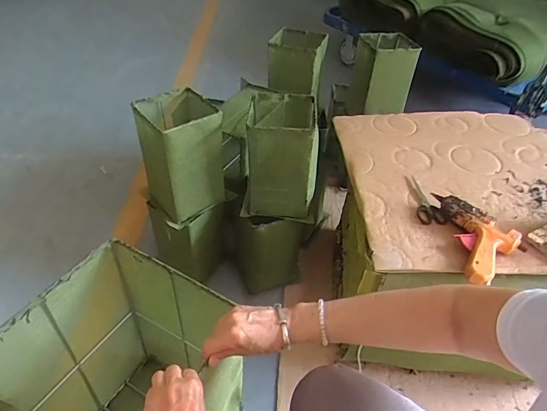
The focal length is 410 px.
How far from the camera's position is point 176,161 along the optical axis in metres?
0.83

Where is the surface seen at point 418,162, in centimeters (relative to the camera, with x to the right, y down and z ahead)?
(35.7, -10.6, 99.6)

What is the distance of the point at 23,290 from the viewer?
1042mm

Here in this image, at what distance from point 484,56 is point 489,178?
797 millimetres

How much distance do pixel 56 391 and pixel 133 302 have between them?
0.636 ft

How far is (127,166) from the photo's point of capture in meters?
1.47

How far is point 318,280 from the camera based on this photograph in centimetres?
117.2

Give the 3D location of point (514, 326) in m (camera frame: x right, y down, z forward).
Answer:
(0.222, 0.112, 0.374)

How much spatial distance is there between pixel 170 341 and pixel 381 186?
22.35 inches

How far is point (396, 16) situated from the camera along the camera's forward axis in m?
1.84

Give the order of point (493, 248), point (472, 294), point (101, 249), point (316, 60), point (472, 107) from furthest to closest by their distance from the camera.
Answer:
point (472, 107) > point (316, 60) > point (493, 248) > point (101, 249) > point (472, 294)

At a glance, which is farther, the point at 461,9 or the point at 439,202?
the point at 461,9

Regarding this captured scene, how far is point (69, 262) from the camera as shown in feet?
3.65

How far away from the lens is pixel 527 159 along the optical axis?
3.359 feet

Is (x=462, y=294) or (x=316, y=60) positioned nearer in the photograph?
(x=462, y=294)

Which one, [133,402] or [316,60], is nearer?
[133,402]

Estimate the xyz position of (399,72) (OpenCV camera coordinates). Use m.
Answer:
(0.353, -0.373, 1.132)

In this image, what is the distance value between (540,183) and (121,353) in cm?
105.2

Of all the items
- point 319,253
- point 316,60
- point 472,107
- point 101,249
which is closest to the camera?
point 101,249

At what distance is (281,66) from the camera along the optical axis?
1113 mm

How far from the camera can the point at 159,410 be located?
0.43 m

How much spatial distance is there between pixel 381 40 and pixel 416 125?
0.26 m

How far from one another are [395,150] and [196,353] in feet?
2.21
